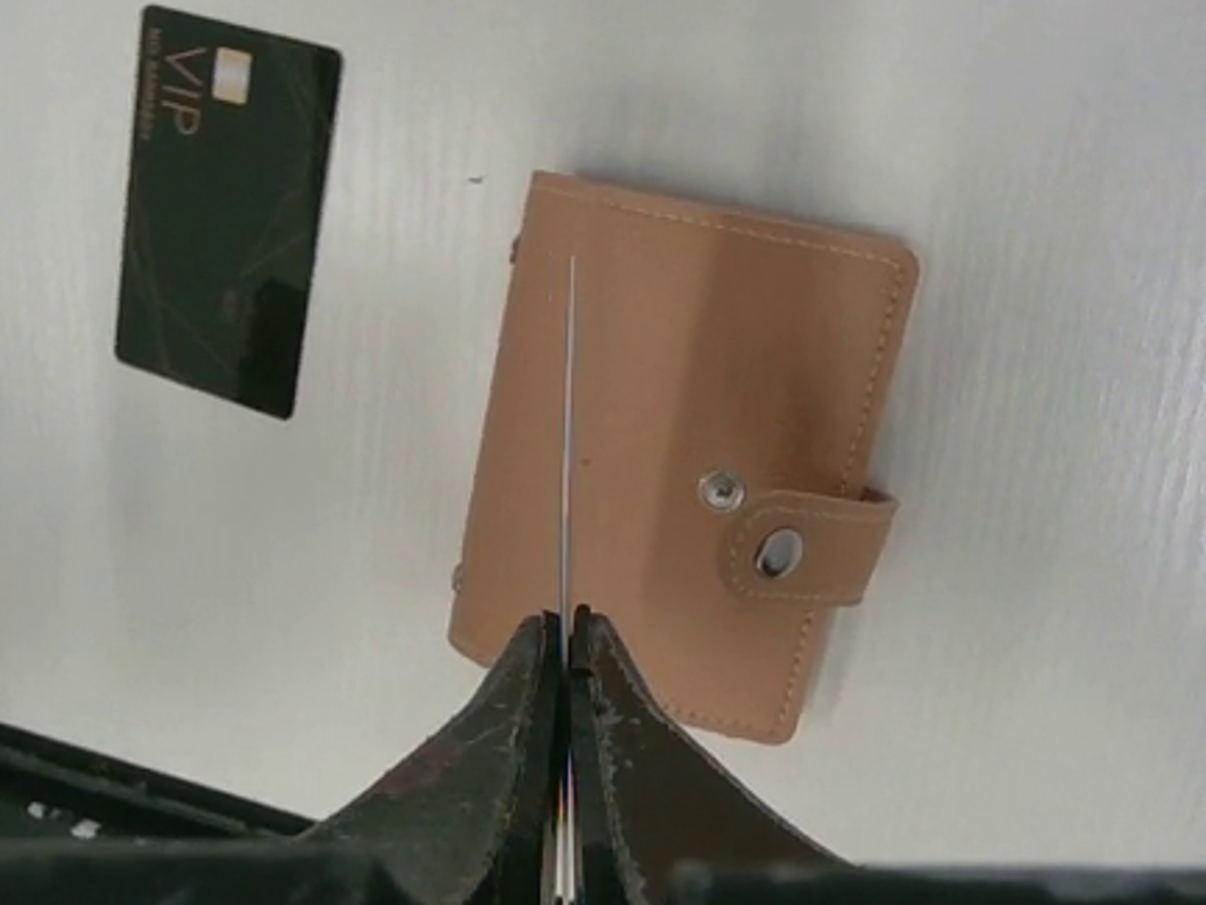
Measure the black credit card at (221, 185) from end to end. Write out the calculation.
Real size ≈ 8.4 cm
Edges: (193, 384), (244, 29)
Size in pixels = √((244 − 193)² + (384 − 29)²) = 359 px
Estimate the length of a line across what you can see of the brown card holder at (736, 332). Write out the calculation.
Real size ≈ 8.3 cm
Edges: (486, 425), (891, 502)
Size in pixels = √((891 − 486)² + (502 − 425)²) = 412 px
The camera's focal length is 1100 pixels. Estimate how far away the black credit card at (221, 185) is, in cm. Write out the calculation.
Distance = focal length × real size / size in pixels = 1100 × 8.4 / 359 = 25.7 cm
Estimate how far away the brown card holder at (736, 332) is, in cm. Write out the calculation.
Distance = focal length × real size / size in pixels = 1100 × 8.3 / 412 = 22.2 cm
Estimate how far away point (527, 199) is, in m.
0.213
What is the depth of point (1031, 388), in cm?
20.3
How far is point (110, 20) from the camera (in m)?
0.250
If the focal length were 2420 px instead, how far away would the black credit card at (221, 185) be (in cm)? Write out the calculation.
Distance = focal length × real size / size in pixels = 2420 × 8.4 / 359 = 56.6 cm
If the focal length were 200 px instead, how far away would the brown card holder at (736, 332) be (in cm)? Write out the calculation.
Distance = focal length × real size / size in pixels = 200 × 8.3 / 412 = 4.0 cm
